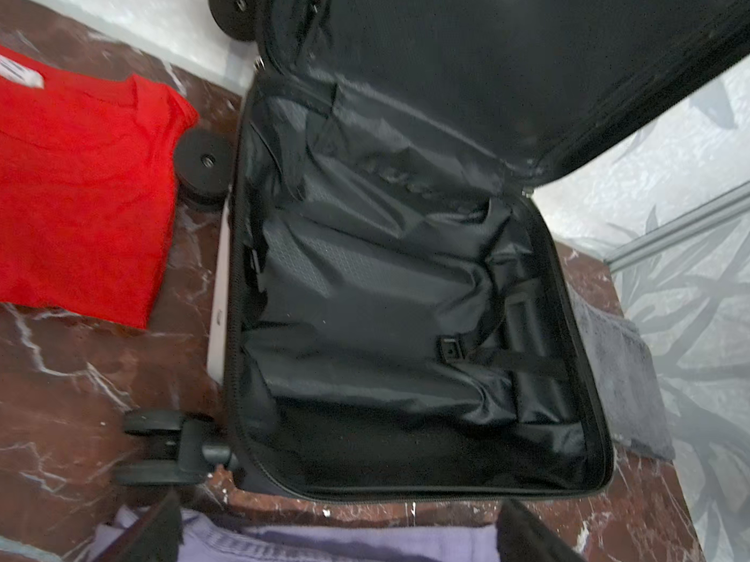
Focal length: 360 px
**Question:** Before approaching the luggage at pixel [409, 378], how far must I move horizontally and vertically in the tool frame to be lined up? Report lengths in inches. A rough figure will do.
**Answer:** 3 inches right, then 5 inches down

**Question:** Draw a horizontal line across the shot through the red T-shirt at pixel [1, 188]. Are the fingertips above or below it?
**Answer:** below

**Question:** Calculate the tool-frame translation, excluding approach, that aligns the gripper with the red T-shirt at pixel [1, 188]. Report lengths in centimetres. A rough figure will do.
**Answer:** 24 centimetres left, then 5 centimetres up

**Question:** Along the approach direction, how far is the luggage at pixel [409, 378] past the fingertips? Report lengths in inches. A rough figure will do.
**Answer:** ~9 inches

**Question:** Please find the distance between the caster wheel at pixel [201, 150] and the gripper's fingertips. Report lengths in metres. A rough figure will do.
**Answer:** ~0.32 metres

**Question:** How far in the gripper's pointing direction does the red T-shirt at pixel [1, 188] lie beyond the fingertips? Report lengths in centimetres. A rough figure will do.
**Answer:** ~21 centimetres

